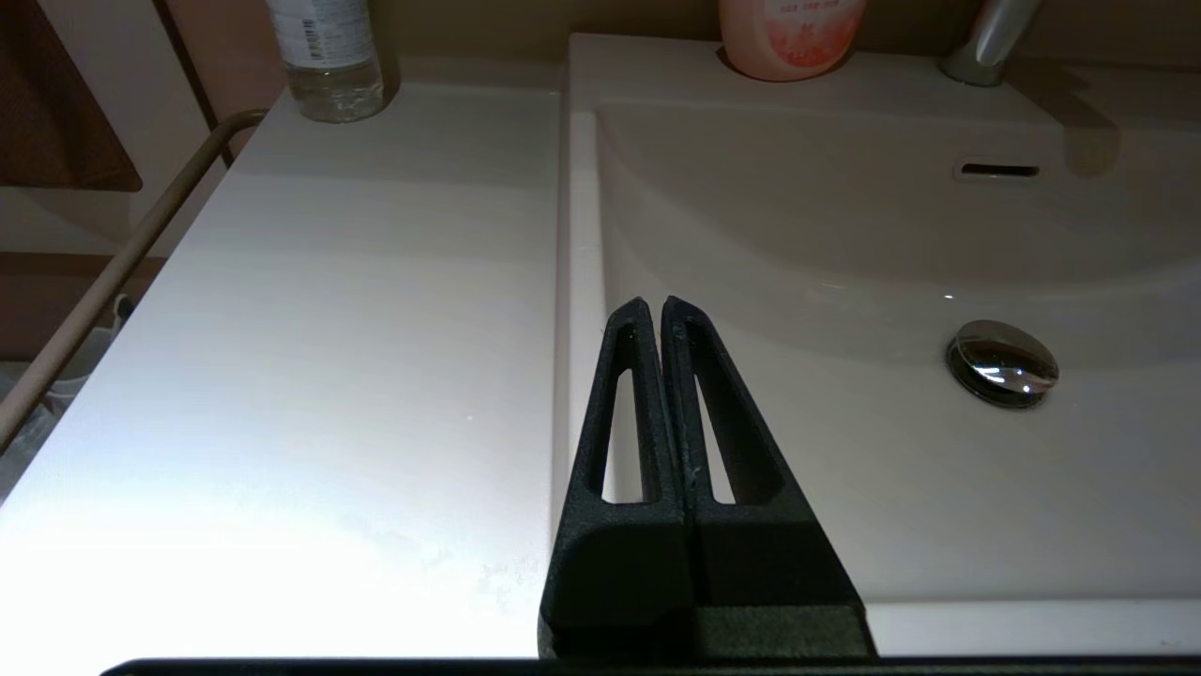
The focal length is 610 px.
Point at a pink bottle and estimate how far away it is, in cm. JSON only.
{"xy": [785, 36], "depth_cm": 40.3}
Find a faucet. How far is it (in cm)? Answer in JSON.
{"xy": [973, 64], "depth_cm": 44.3}
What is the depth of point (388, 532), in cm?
25.3
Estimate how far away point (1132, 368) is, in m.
0.43
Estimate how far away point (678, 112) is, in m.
0.40
